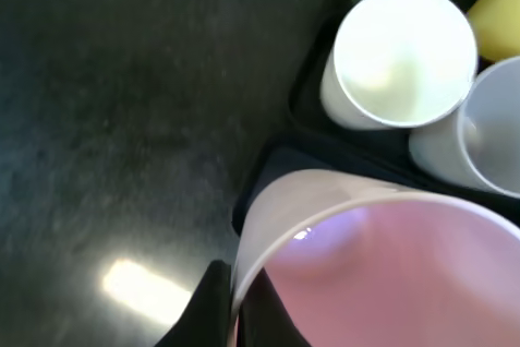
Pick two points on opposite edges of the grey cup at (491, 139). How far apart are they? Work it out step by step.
Physical size ≈ 6.7 cm
Edge pixels: (491, 66), (491, 192)
Apparent size = 192 − 66 = 126 px
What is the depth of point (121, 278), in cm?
27.4
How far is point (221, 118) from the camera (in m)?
0.282
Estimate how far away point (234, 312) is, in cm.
7.4
